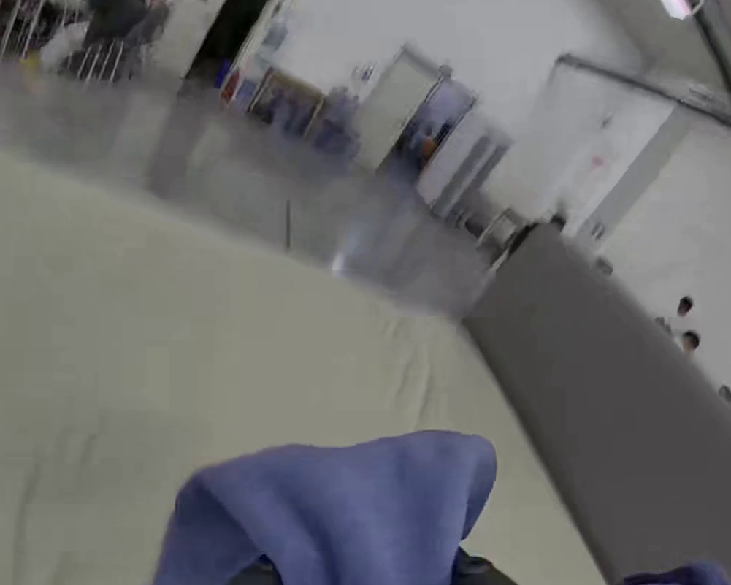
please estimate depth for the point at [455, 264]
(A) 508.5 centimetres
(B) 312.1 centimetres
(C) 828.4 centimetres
(A)
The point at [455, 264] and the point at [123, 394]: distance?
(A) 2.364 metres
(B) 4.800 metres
(B)
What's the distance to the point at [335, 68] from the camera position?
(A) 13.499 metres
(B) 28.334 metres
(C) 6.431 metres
(C)
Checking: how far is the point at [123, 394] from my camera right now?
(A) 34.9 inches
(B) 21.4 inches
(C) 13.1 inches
(B)
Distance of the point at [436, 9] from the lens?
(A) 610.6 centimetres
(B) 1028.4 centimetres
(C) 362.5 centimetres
(A)
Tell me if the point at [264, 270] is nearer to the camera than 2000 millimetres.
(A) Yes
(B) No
(A)
